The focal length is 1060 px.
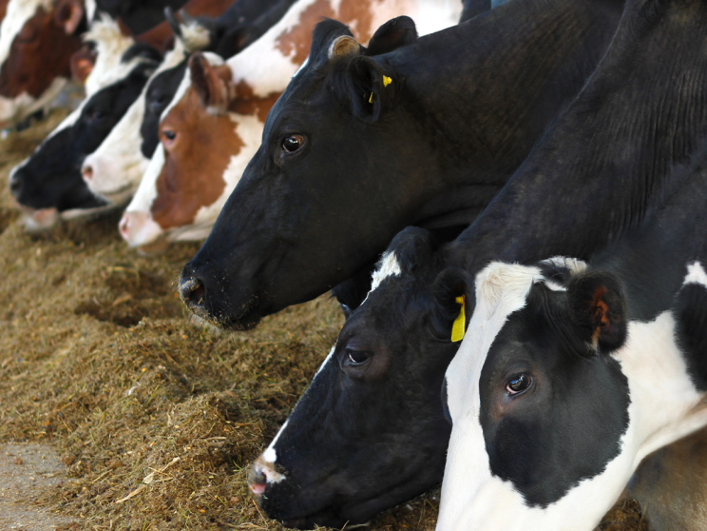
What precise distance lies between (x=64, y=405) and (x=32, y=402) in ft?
0.66

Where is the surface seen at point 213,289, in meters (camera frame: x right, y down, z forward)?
(-0.51, 0.09, 3.87)

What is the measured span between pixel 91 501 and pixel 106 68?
4467mm

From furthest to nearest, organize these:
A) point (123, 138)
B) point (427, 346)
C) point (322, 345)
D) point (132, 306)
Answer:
point (123, 138), point (132, 306), point (322, 345), point (427, 346)

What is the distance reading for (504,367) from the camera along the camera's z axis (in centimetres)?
254

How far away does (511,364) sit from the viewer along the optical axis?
254cm

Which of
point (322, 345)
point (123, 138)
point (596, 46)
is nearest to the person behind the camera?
point (596, 46)

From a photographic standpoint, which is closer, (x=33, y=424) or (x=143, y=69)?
(x=33, y=424)

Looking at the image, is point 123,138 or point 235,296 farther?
point 123,138

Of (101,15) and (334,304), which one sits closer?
(334,304)

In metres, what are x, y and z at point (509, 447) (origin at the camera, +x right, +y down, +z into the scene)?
(0.37, 0.43, 2.51)

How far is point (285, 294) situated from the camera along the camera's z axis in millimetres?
3834

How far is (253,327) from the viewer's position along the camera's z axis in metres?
3.99

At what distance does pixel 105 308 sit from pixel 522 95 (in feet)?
8.42

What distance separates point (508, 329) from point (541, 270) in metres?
0.21

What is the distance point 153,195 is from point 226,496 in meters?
2.65

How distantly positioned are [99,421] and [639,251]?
6.98 feet

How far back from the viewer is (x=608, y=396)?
2.54 m

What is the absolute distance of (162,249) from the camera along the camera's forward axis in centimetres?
580

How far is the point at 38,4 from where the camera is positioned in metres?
7.98

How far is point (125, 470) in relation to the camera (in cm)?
350

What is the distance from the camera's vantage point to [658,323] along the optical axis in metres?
2.64

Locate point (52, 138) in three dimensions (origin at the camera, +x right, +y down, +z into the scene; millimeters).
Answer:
(-1948, -822, 7009)
